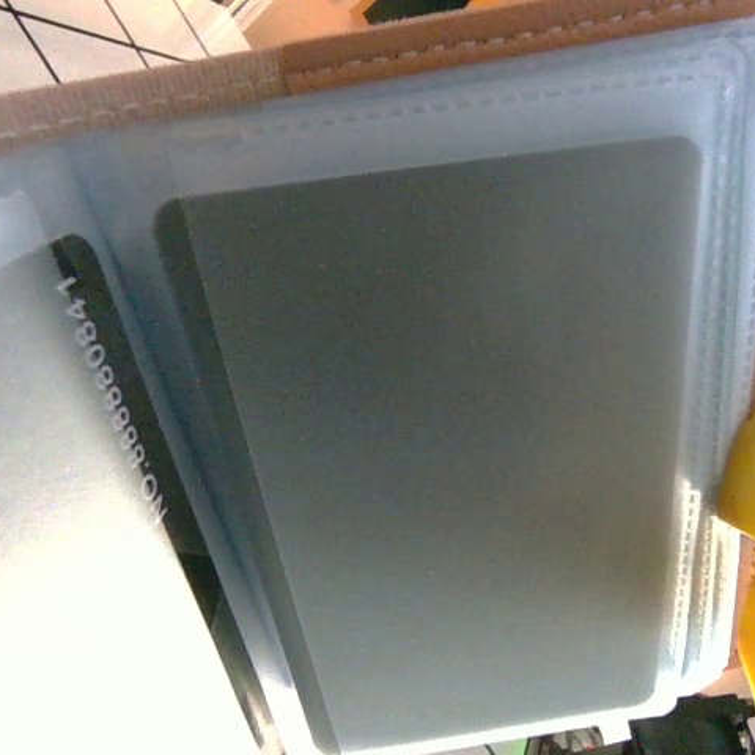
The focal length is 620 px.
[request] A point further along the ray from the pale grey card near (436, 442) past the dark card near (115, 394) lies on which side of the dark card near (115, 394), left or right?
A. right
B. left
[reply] B. left
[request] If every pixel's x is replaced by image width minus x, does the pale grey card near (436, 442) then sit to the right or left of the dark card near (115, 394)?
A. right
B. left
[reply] B. left
